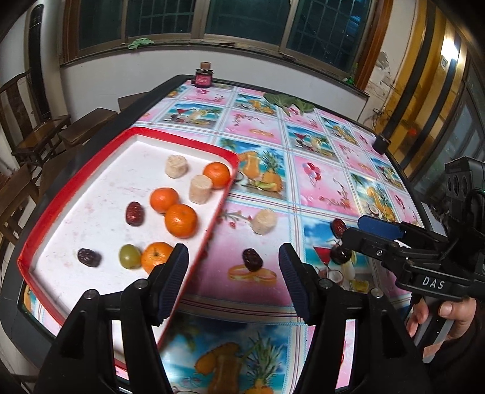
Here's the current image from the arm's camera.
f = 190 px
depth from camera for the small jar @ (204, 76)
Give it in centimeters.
around 50.4 cm
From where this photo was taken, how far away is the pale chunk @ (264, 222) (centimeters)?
around 21.1 cm
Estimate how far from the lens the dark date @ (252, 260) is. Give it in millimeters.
around 187 mm
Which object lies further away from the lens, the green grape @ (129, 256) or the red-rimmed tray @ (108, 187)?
the red-rimmed tray
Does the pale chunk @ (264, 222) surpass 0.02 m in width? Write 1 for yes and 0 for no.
1
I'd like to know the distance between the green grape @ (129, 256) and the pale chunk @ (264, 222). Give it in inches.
around 5.9 in
